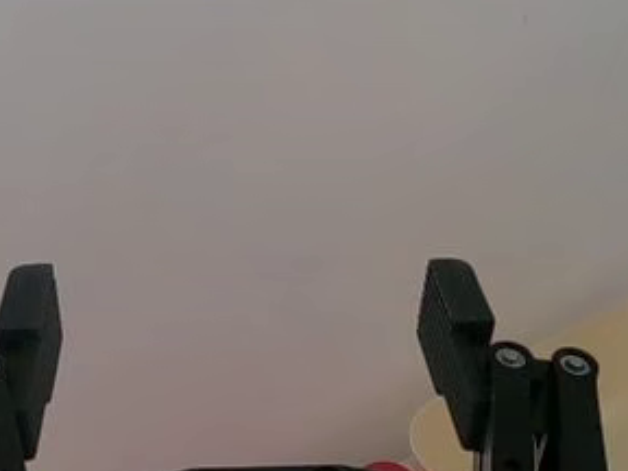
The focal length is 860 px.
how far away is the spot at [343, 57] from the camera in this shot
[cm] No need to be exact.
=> It's roughly 50 cm from the lens.
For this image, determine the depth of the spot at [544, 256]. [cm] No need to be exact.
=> Somewhere near 66 cm.
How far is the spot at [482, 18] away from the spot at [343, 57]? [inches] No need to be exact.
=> 4 in
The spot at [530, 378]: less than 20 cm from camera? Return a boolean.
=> True
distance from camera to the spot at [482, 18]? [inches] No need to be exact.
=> About 22 in.
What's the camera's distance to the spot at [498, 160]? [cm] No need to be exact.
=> The camera is 60 cm from the spot at [498, 160].
